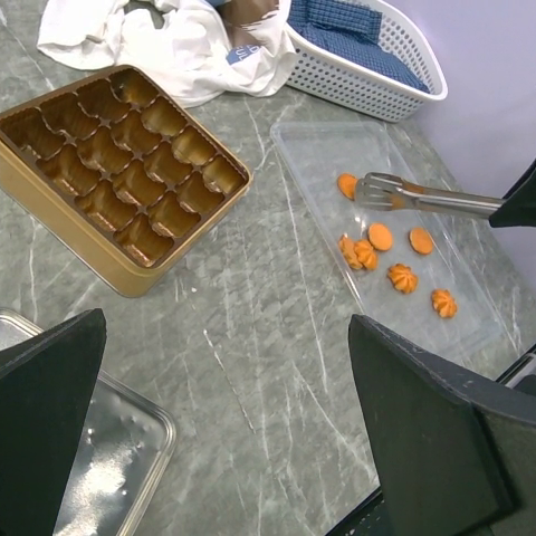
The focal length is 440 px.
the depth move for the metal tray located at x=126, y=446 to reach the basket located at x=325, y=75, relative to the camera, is farther
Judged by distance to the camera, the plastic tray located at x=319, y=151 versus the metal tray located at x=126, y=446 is farther.
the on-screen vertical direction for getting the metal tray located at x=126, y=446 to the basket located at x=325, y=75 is up
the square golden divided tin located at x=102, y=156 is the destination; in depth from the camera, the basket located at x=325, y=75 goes closer
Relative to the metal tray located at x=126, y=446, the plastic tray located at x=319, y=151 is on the right in the image.
